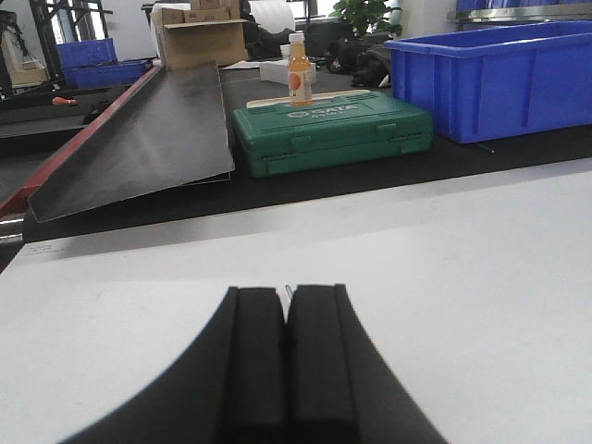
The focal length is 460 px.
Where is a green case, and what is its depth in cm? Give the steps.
Location: (342, 129)
Endpoints: (242, 144), (430, 116)
Size in pixels = √((430 − 242)² + (144 − 116)²) = 190 px
Actual size ≈ 33.6 cm
Distance = focal length × actual size / size in pixels = 460 × 33.6 / 190 = 81.3 cm
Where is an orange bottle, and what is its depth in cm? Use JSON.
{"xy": [299, 67], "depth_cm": 120.8}
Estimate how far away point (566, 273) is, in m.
0.511
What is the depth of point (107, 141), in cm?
107.8
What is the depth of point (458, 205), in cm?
70.1
